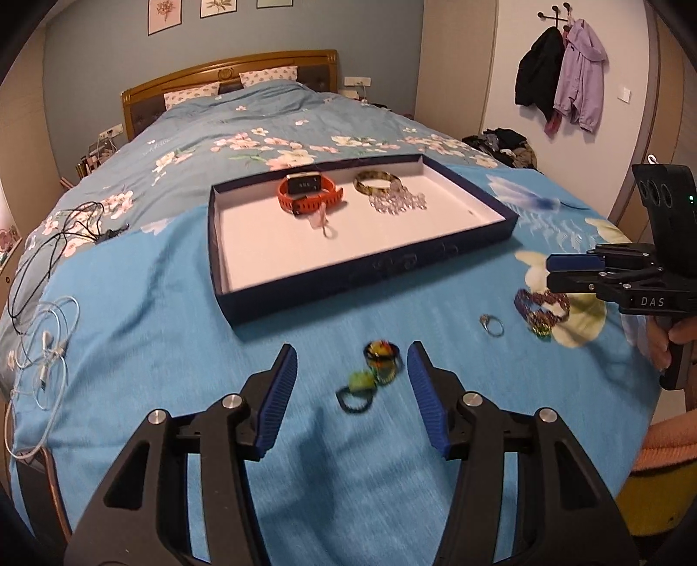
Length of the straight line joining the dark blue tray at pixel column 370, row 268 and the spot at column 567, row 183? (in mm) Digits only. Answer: 1738
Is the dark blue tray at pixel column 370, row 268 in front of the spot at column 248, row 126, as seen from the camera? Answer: yes
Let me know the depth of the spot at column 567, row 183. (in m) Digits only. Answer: 1.166
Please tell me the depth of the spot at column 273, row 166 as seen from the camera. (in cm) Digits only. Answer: 49.7
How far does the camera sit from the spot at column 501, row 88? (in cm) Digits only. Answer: 132.3
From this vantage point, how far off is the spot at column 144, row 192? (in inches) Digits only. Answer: 19.5
